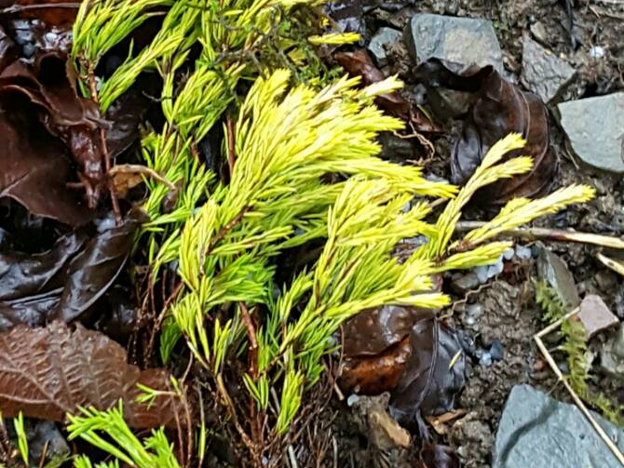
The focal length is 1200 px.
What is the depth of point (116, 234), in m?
0.41
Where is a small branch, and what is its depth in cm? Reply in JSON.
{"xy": [104, 153], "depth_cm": 42.2}
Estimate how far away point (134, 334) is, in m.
0.41
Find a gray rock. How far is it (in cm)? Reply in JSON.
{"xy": [454, 40], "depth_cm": 52.4}
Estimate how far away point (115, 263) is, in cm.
41.7
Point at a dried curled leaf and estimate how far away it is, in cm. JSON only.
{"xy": [73, 375], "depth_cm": 39.2}
